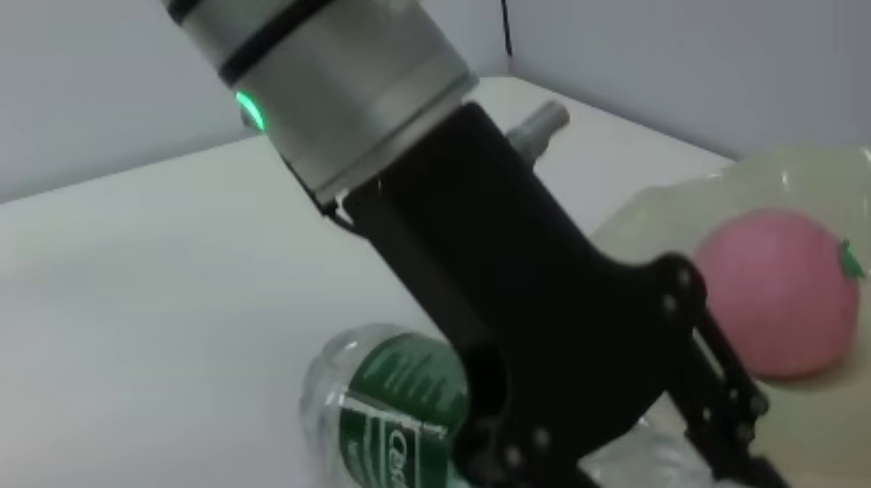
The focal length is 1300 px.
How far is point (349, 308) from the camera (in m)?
0.641
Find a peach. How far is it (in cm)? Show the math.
Location: (777, 293)
Edge pixels: (751, 213), (815, 374)
Apparent span = sqrt((815 - 751)**2 + (374 - 213)**2) = 173 px
Physical span ~ 6.5 cm
Depth = focal length * physical span / apparent span = 1300 * 6.5 / 173 = 48.8 cm
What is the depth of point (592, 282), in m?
0.343
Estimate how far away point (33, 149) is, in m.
0.878
